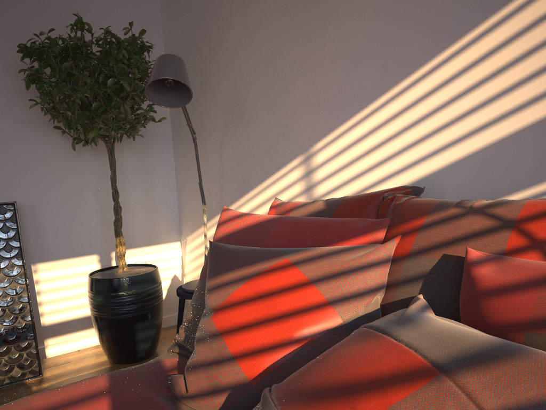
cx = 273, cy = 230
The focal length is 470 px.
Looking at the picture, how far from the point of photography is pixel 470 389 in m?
0.66

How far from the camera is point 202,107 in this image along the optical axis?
9.78 feet

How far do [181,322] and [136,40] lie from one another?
158 cm

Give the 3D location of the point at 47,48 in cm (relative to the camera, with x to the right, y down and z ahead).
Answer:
(-117, -95, 246)

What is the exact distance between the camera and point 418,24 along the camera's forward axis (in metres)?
1.65

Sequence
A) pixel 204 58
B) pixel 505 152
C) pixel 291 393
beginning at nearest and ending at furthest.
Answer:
pixel 291 393, pixel 505 152, pixel 204 58

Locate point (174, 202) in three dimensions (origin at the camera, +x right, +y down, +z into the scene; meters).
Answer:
(-0.72, -0.21, 3.46)

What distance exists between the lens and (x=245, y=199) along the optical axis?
271 centimetres

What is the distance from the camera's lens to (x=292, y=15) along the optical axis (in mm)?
2175

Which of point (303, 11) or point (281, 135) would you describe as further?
point (281, 135)

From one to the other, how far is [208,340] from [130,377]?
29 centimetres

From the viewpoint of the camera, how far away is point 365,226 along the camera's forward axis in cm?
145

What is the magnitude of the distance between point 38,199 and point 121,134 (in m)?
0.65

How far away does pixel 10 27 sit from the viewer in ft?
9.10

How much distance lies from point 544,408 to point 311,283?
698 millimetres

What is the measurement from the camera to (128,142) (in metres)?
3.23

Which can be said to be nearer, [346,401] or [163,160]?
[346,401]

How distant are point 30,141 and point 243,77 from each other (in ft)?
4.56

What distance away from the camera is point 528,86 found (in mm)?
1377

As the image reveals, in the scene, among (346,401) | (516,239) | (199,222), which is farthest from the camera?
(199,222)

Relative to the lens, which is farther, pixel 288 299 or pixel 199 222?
pixel 199 222

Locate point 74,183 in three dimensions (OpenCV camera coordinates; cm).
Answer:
(-128, -31, 304)

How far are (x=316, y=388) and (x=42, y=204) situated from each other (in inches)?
105
